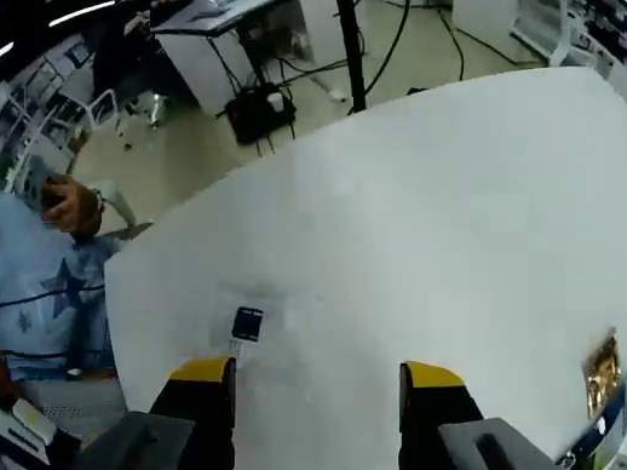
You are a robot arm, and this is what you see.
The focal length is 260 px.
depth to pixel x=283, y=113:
123.5 centimetres
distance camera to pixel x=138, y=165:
148.2 centimetres
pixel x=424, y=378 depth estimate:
8.4 centimetres
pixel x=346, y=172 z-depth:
20.2 centimetres
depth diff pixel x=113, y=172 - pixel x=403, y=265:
139.8 centimetres
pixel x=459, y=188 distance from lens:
17.8 centimetres
